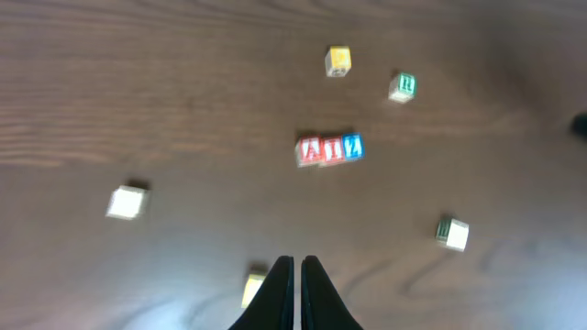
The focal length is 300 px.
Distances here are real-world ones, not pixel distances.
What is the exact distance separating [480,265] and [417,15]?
0.427 meters

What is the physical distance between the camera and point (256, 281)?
1.219 ft

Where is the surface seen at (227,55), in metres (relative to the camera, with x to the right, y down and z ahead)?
(-0.101, -0.161, 0.435)

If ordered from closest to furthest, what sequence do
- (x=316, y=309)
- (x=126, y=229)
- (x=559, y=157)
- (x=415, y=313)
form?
(x=316, y=309)
(x=126, y=229)
(x=415, y=313)
(x=559, y=157)

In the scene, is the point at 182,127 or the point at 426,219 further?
the point at 426,219

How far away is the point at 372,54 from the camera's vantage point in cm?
48.1

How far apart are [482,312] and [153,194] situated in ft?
1.693

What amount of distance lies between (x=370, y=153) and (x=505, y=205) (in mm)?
252

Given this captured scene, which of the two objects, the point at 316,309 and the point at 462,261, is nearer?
the point at 316,309

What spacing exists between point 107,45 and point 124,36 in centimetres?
2.5

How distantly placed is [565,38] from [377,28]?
0.389 metres

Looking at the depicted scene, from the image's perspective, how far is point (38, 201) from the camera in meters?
0.364

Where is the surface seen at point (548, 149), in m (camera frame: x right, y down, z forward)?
(0.446, -0.028, 0.521)

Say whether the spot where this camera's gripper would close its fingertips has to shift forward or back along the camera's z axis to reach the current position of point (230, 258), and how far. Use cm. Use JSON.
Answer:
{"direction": "forward", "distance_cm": 30.3}

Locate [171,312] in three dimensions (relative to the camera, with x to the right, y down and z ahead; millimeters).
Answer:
(-159, 187, 376)

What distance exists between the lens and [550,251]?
0.493 m

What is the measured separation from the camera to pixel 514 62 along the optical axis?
0.534 meters

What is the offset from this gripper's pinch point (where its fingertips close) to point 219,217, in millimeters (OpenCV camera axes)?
(-102, 37, 307)

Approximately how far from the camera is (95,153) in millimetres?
384

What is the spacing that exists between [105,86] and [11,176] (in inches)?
6.12

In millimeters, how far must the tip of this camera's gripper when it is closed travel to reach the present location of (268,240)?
325

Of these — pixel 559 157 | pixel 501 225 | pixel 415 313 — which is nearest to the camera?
pixel 415 313

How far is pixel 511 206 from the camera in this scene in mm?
491

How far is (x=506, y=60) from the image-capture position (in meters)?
0.531

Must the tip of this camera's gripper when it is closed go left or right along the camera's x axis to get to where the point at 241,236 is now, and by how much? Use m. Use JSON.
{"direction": "left", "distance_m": 0.073}

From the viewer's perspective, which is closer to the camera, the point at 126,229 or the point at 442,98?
the point at 126,229

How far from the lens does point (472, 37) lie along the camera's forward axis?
52.5 cm
